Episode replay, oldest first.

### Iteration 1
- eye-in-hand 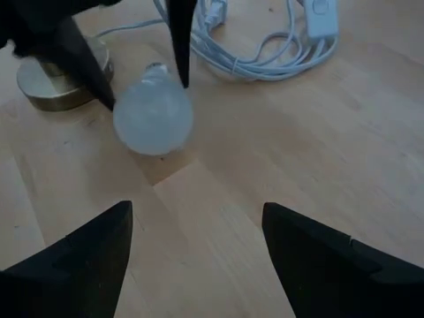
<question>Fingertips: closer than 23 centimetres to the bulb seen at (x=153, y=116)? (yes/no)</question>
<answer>Yes</answer>

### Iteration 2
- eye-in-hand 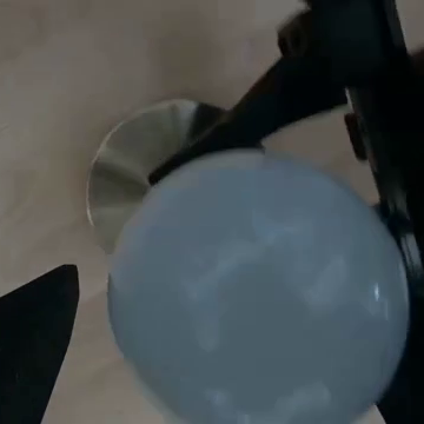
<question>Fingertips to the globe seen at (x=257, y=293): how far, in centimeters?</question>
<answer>4.0 centimetres</answer>

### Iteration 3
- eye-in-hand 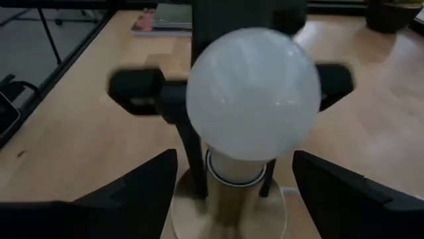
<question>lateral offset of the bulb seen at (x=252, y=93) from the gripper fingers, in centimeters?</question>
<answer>0.4 centimetres to the right</answer>

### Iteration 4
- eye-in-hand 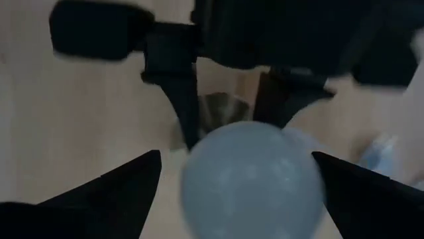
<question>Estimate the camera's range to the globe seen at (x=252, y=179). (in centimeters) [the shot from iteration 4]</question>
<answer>8.1 centimetres</answer>
